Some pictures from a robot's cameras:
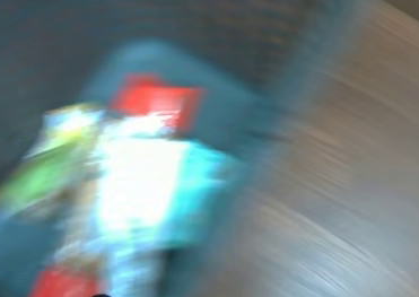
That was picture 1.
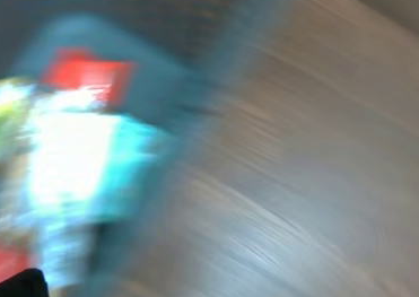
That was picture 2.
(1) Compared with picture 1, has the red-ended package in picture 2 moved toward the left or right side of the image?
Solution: Left.
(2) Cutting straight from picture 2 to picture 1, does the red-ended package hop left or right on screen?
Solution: Right.
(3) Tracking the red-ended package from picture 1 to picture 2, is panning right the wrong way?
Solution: Yes.
